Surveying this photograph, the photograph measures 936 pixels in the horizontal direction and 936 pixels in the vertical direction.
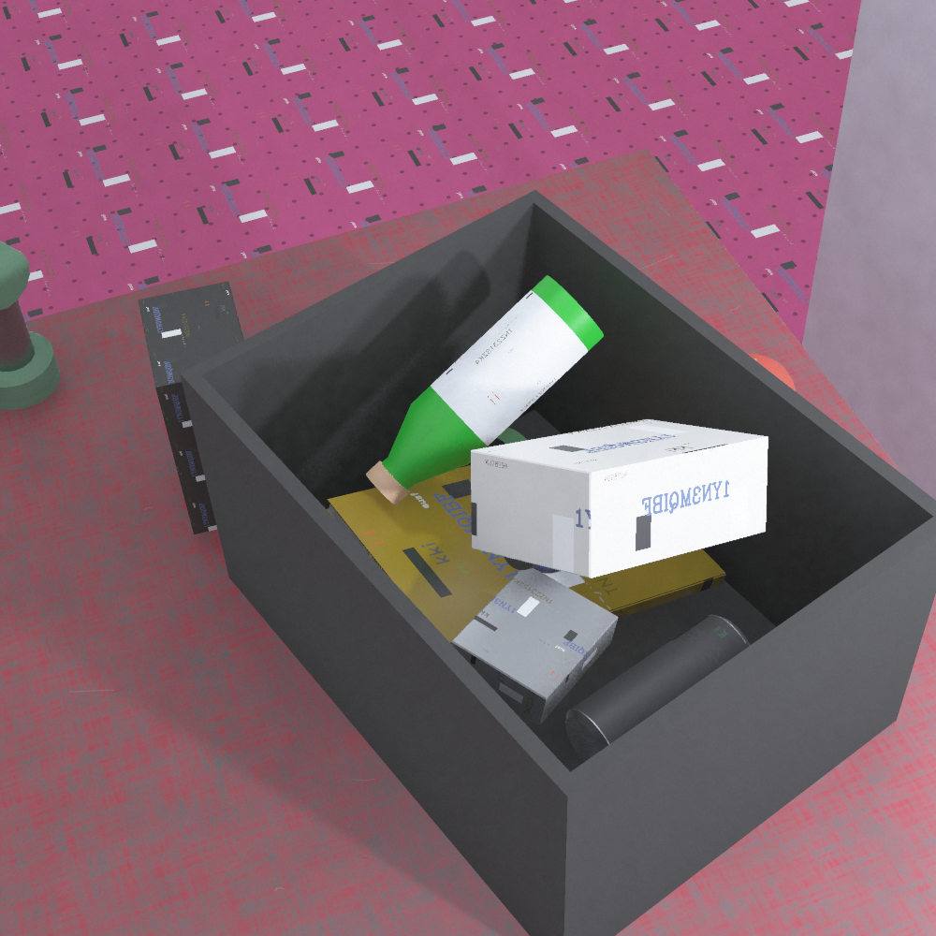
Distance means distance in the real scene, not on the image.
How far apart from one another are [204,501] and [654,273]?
46.8 cm

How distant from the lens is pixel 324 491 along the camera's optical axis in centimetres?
119.4

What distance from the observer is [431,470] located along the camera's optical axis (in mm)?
1061

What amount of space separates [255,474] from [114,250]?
5.156 ft

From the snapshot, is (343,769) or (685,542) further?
(343,769)

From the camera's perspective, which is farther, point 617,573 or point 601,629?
point 617,573

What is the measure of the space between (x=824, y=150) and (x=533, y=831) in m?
1.920

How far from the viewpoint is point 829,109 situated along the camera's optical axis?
8.716ft

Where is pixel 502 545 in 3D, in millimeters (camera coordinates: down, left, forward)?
(45, -20, 920)

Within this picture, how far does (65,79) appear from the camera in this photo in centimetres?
279.3

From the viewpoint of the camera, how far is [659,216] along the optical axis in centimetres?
146.6

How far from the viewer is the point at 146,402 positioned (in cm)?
132.8

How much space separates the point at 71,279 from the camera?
243.6 cm

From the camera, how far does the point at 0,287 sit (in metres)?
1.238

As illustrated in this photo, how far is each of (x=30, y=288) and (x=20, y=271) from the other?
122.6 cm

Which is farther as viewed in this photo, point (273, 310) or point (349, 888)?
point (273, 310)

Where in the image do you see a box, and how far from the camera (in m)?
(618, 495), 0.878 m

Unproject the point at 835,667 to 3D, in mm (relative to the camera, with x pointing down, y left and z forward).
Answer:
(121, -223, 956)
